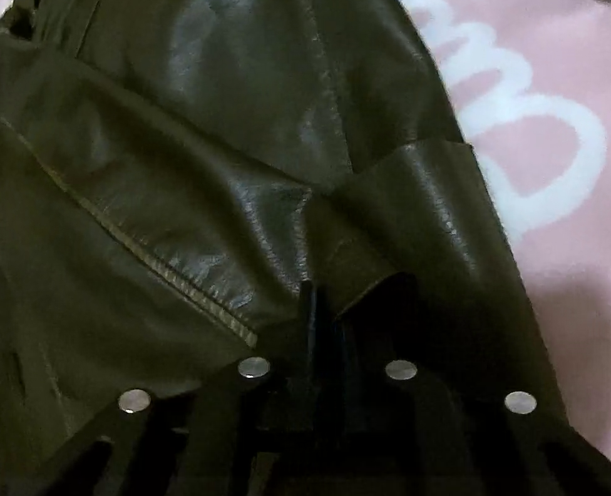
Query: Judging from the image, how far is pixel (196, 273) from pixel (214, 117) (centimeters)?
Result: 8 centimeters
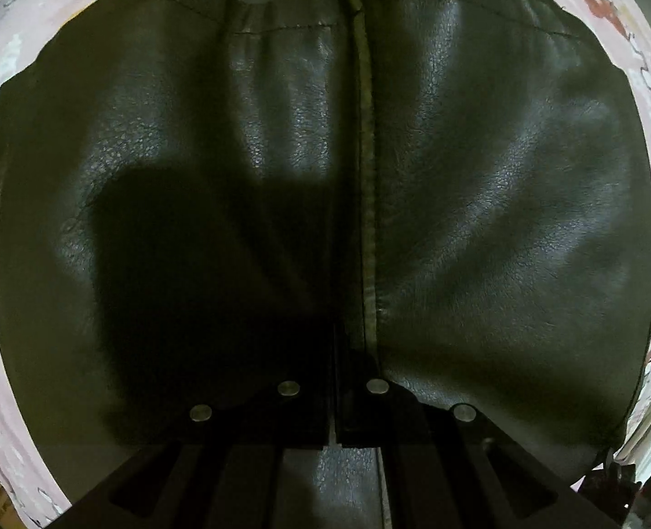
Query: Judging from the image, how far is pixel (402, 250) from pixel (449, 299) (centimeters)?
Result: 3 centimeters
